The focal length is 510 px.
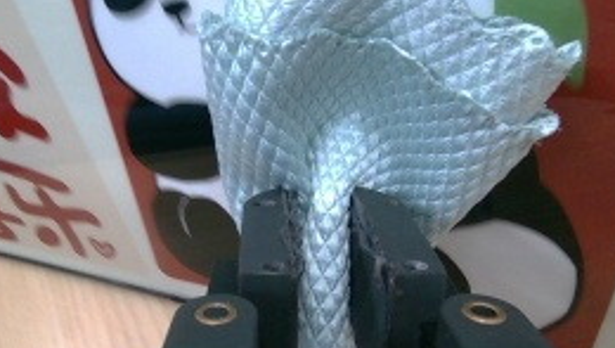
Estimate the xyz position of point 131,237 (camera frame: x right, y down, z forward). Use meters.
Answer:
(-0.066, 0.024, 0.186)

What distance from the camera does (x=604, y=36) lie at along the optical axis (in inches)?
3.61

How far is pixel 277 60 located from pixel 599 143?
6.4 cm

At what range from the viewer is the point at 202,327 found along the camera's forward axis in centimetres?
6.6

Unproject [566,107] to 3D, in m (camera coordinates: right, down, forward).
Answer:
(0.042, -0.011, 0.086)

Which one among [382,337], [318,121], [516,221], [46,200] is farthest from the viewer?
[46,200]

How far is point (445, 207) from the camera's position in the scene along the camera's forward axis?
0.097 metres

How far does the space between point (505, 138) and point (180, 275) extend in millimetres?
138

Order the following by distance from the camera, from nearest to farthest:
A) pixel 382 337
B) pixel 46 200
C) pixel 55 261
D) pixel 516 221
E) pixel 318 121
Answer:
pixel 382 337
pixel 318 121
pixel 516 221
pixel 46 200
pixel 55 261

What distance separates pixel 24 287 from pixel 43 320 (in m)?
0.024

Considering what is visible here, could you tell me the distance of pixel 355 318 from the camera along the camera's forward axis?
87mm

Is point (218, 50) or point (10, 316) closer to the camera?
point (218, 50)

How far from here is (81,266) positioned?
216mm

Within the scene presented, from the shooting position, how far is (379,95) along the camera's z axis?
3.74 inches

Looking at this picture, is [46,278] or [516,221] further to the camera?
[46,278]

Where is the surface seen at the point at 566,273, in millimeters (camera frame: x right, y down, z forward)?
(62, 24, 125)

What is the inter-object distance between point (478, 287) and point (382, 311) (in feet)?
0.206

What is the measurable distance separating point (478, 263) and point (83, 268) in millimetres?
165

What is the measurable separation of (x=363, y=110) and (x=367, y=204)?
18 mm

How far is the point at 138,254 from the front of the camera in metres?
0.193

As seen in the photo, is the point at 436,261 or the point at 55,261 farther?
the point at 55,261

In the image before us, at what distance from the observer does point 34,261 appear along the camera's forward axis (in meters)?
0.236

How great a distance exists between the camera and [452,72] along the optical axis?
8.7cm
